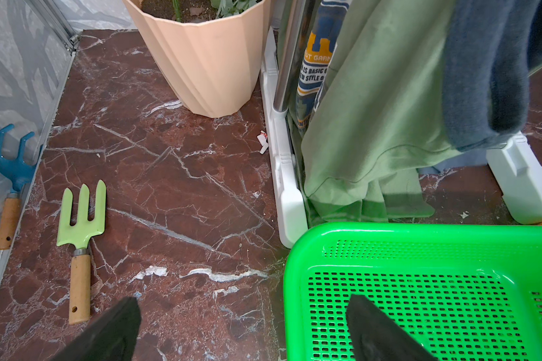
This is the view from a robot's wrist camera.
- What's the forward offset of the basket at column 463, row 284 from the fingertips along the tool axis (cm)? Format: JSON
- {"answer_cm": 15.4}
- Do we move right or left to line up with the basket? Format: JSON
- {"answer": "right"}
